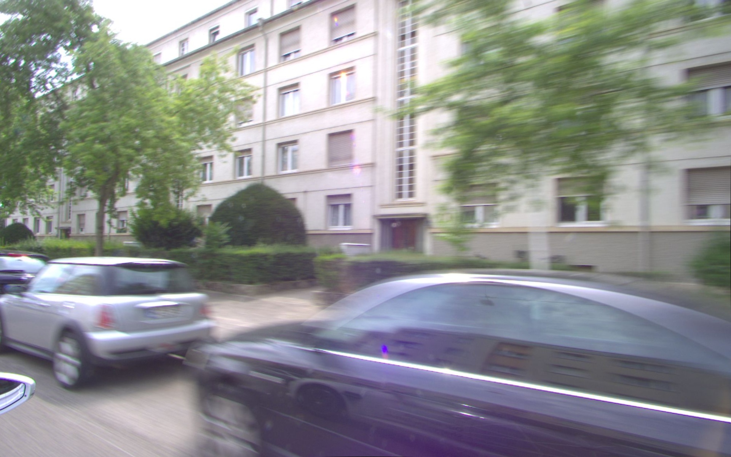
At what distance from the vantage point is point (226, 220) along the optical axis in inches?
526

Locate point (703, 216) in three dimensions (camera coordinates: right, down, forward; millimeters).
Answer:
(11448, -610, 12702)

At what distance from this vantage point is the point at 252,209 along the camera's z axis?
1347cm

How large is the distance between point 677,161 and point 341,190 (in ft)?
42.1

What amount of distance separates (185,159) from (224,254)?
331 centimetres

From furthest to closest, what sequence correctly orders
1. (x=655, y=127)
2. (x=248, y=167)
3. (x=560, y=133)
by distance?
(x=248, y=167) → (x=655, y=127) → (x=560, y=133)

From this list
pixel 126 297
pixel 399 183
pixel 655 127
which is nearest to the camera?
pixel 126 297

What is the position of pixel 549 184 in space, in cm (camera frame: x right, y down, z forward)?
(664, -178, 1351)

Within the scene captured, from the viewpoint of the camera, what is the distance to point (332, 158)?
19.0 meters

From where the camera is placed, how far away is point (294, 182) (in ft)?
65.7

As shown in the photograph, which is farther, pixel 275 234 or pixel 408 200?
pixel 408 200

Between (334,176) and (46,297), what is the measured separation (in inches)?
576

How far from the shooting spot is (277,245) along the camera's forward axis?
13424 mm

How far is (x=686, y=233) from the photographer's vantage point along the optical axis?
449 inches

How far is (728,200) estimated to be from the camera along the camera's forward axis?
11116 millimetres

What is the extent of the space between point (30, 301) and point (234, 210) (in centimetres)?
881

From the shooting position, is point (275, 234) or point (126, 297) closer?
point (126, 297)

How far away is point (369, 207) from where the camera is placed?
1750 centimetres

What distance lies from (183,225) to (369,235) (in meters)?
9.33

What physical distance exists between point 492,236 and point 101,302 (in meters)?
13.0

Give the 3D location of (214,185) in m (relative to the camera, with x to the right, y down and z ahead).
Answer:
(-9.59, -3.06, 23.64)

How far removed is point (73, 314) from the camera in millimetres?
4214
